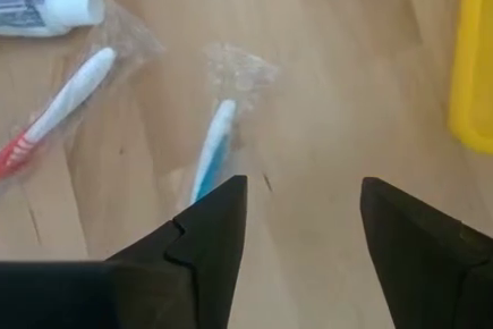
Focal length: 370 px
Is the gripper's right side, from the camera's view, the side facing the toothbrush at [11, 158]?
No
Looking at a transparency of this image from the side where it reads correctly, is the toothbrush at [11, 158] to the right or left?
Left
